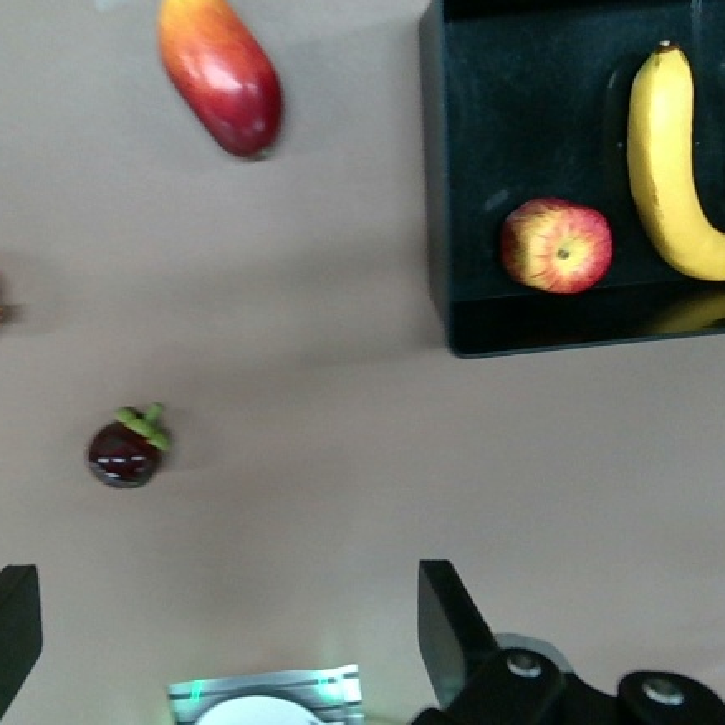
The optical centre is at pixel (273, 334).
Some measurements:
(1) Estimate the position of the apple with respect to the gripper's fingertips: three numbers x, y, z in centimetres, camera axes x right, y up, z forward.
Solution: (20.8, 12.3, 28.0)
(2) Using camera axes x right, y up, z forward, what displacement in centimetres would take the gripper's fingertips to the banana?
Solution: (29.1, 18.5, 28.6)
